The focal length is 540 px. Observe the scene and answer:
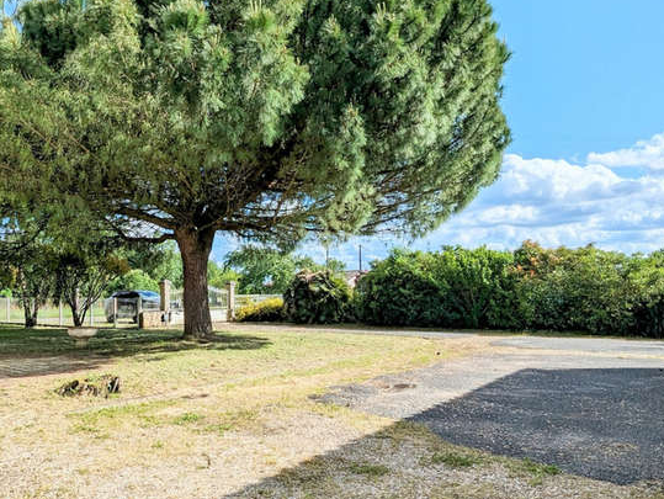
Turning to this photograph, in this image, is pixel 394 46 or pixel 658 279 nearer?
pixel 394 46

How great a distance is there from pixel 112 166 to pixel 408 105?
5.31m

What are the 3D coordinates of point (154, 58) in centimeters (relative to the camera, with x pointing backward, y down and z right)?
(-814, -293, -279)

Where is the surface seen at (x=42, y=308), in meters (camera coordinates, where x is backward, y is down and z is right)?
(-24.57, 2.93, -14.57)

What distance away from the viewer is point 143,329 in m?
16.9

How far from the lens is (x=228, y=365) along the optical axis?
8.90 m

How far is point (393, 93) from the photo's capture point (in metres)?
9.99

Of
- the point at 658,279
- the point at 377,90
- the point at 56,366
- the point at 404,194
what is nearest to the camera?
the point at 56,366

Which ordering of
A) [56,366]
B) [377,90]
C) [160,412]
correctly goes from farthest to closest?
[377,90]
[56,366]
[160,412]

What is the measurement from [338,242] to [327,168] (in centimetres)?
276

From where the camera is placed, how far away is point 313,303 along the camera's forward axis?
2099 centimetres

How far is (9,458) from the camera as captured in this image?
3.71 m

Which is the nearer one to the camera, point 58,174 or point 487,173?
point 58,174

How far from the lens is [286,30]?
9.20m

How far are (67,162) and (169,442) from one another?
20.6ft

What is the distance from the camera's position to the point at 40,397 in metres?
5.99

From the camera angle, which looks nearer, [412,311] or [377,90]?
[377,90]

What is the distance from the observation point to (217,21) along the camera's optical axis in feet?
28.6

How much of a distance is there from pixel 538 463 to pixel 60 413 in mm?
4521

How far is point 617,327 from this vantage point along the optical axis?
668 inches

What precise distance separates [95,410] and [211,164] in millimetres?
4860

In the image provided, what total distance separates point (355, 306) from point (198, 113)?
13422mm

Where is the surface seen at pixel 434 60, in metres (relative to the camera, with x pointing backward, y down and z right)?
(-10.95, -3.50, 1.75)
